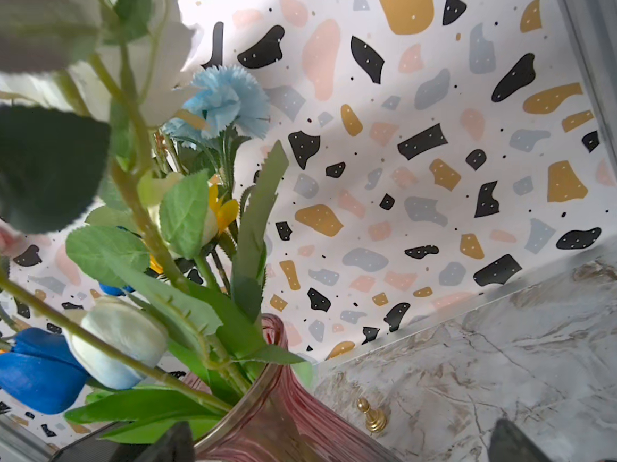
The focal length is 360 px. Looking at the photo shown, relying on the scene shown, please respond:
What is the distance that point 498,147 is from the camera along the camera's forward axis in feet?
1.247

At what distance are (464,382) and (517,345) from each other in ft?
0.217

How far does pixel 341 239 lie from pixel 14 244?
1.706ft

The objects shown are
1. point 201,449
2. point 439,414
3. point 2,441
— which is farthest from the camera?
point 2,441

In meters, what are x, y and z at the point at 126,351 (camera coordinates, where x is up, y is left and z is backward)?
(-0.050, 0.081, -0.169)

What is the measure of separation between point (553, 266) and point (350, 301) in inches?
10.60

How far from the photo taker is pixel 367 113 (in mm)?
399

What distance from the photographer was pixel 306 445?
0.230 metres

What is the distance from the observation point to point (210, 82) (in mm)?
235

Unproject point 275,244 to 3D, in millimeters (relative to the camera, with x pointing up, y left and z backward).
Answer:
(-18, 43, -509)

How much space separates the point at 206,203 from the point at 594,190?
426 mm

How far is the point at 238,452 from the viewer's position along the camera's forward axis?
20.9cm

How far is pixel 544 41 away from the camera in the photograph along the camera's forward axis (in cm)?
32.7

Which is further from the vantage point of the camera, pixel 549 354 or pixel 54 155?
pixel 549 354

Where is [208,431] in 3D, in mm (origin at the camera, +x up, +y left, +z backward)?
(-102, 53, -199)

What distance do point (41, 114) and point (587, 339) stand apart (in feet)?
1.346

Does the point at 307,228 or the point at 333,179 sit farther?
the point at 307,228

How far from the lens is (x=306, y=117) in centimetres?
41.8

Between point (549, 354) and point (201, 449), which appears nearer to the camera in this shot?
point (201, 449)

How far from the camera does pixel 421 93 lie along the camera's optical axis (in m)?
0.375

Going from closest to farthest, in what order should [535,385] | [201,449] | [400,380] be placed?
[201,449]
[535,385]
[400,380]

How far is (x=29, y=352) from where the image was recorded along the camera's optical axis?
0.186m

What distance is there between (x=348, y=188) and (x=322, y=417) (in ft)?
0.866
